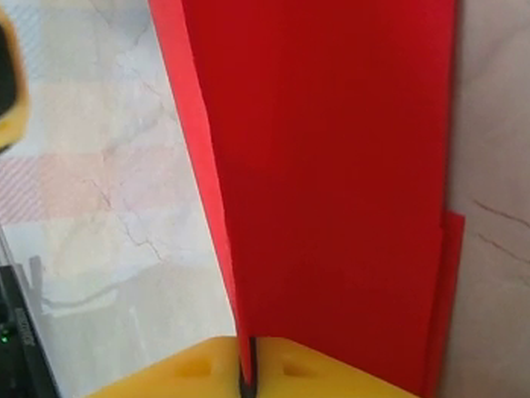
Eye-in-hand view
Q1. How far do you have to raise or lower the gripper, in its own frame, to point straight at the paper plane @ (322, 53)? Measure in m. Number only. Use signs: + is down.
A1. -0.048

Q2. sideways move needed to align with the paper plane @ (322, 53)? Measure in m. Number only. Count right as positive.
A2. +0.010

